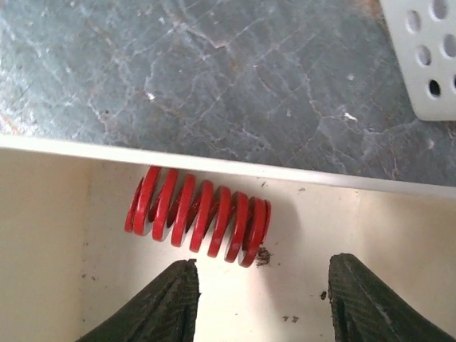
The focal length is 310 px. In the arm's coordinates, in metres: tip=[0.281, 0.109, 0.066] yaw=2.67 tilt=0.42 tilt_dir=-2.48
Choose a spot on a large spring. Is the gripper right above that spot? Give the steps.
Large spring: pixel (172, 218)
Spot straight below the gripper: (247, 253)
Error right in the image ~ -0.026 m
Error up in the image ~ 0.012 m
Image right, in the arm's axes = (cos(yaw), sin(yaw)) = (cos(2.67), sin(2.67)) = (-0.891, 0.454)
Image up, in the arm's axes = (-sin(yaw), cos(yaw)) = (-0.454, -0.891)
Move = error right * image right + error up * image up = -0.026 * (-0.891, 0.454) + 0.012 * (-0.454, -0.891) = (0.018, -0.022) m
New position = tip + move = (0.281, 0.109) + (0.018, -0.022) = (0.299, 0.087) m
Distance to move = sqrt(0.018**2 + (-0.022)**2) = 0.028 m
Lined up (within 0.02 m)? 0.028 >= 0.02, so no
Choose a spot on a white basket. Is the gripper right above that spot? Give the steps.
White basket: pixel (449, 21)
Spot straight below the gripper: (247, 253)
Error right in the image ~ 0.072 m
Error up in the image ~ 0.083 m
Image right, in the arm's axes = (cos(yaw), sin(yaw)) = (cos(2.67), sin(2.67)) = (-0.891, 0.454)
Image up, in the arm's axes = (-sin(yaw), cos(yaw)) = (-0.454, -0.891)
Move = error right * image right + error up * image up = 0.072 * (-0.891, 0.454) + 0.083 * (-0.454, -0.891) = (-0.102, -0.041) m
New position = tip + move = (0.281, 0.109) + (-0.102, -0.041) = (0.179, 0.068) m
Distance to move = sqrt((-0.102)**2 + (-0.041)**2) = 0.110 m
Lined up (within 0.02 m)? 0.110 >= 0.02, so no
